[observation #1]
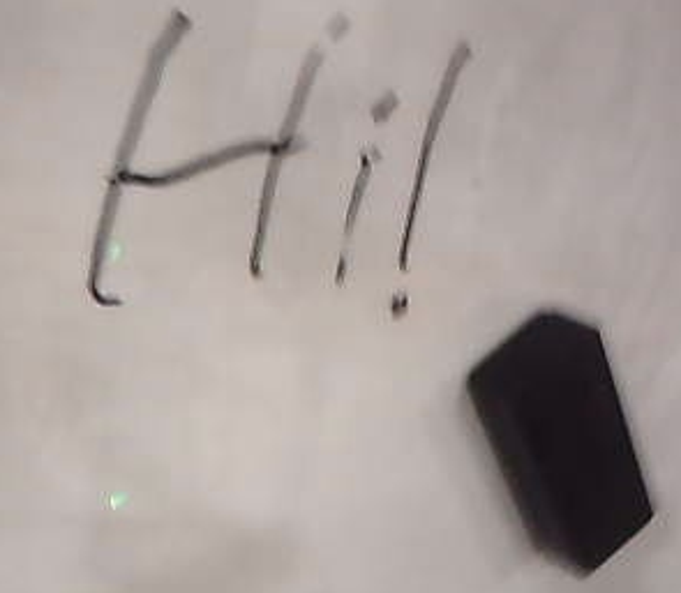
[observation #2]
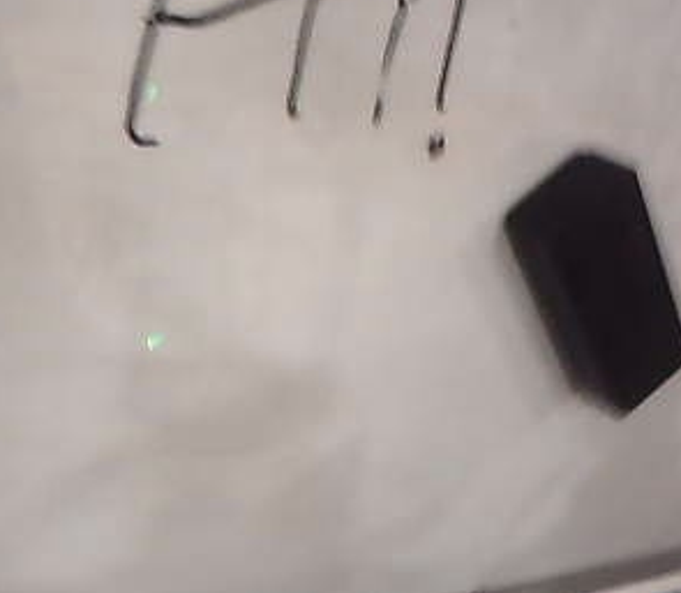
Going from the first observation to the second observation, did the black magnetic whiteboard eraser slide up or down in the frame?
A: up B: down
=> A
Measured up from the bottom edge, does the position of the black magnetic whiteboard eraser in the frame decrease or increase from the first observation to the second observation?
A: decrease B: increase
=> B
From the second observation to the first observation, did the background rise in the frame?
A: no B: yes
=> A
